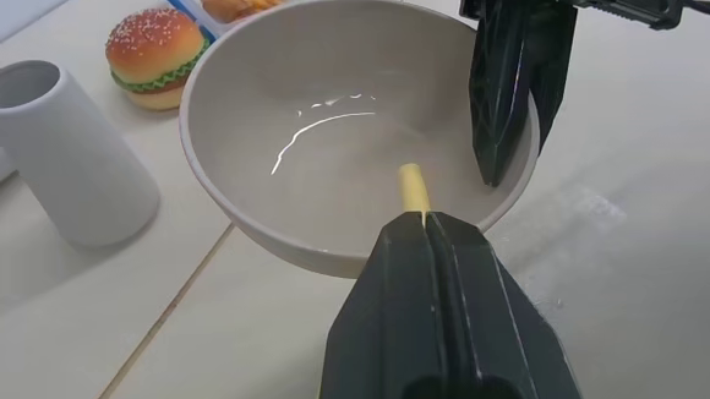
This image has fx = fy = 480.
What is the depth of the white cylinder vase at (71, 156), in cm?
29.4
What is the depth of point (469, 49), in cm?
19.2
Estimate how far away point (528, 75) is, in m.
0.161
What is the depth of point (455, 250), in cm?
7.2
